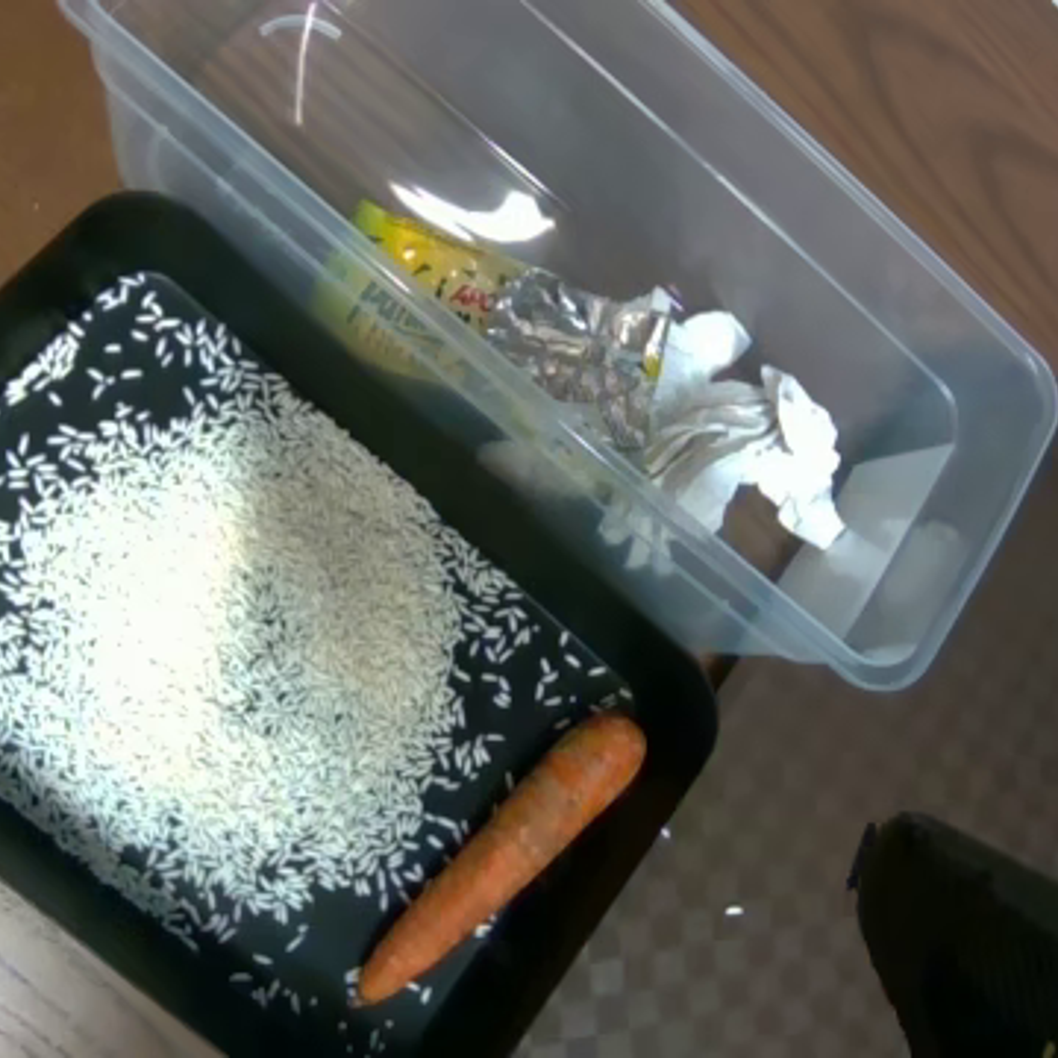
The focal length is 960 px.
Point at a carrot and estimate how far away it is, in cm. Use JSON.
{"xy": [580, 777], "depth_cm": 32.1}
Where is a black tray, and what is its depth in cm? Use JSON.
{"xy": [136, 233], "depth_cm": 32.0}
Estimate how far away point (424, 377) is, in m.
0.302
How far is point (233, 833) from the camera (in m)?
0.315
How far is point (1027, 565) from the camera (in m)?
0.416
